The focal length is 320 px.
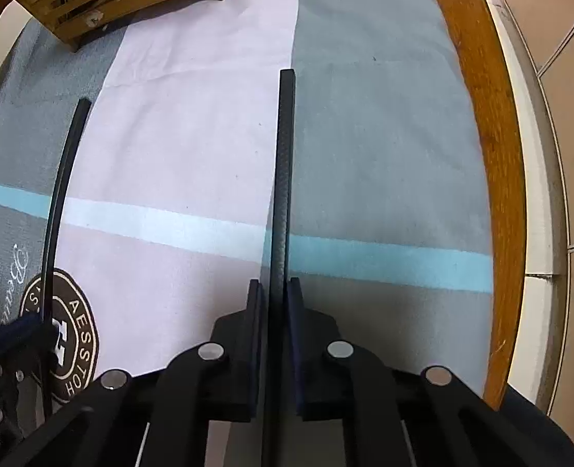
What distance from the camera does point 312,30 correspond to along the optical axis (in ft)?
0.482

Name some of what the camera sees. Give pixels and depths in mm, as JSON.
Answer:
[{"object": "cloth", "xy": [383, 131], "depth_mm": 129}]

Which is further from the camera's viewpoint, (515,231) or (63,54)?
(63,54)

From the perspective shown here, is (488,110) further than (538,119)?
No

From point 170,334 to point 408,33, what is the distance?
187 mm

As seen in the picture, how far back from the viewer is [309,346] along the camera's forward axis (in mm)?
81

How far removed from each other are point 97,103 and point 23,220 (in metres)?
0.094

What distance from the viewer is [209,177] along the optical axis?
0.141m

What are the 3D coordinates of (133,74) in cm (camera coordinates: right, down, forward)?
(-9.7, -9.9, 16.7)

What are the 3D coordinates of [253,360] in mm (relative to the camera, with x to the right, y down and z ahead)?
(-8, 32, 76)

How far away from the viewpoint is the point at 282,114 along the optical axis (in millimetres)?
140

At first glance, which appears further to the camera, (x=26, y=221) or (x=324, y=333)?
(x=26, y=221)

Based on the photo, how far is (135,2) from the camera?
0.158 m

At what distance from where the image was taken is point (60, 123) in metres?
0.170

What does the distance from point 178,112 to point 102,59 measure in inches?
3.97

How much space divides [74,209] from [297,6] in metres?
0.174

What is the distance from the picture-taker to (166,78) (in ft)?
0.524

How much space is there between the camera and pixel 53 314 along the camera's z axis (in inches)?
5.49
